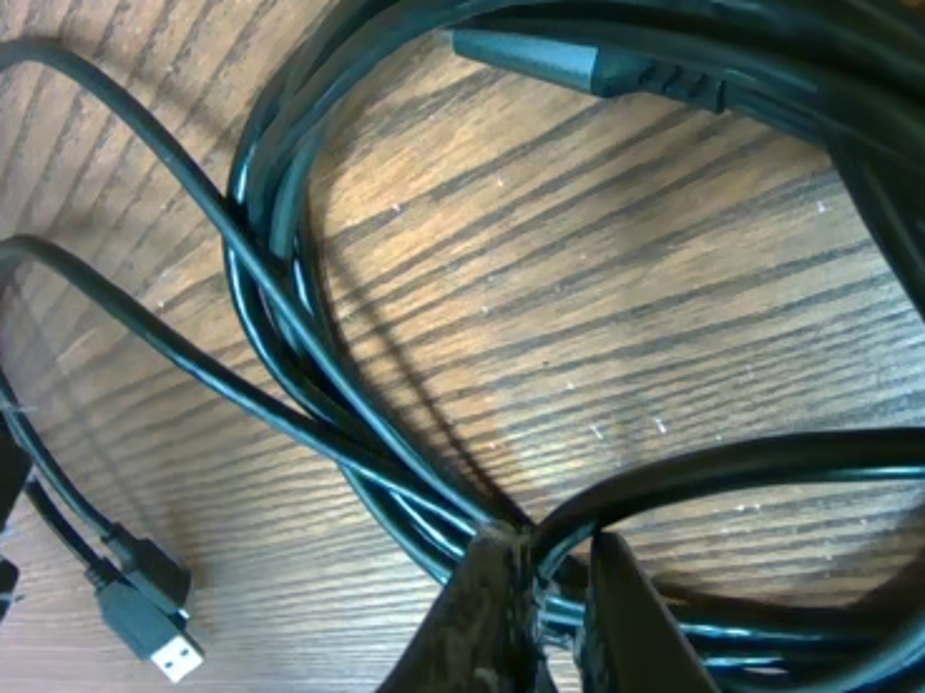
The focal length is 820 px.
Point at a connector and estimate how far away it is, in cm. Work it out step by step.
Location: (149, 628)
Endpoints: (95, 591), (197, 664)
Size in the image = sqrt((197 - 95)**2 + (664 - 591)**2) = 125 px
Real size ~ 4.2 cm
Depth = focal length * real size / size in the image = 820 * 4.2 / 125 = 27.6 cm
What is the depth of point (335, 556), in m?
0.204
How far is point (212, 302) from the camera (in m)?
0.170
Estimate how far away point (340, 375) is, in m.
0.144
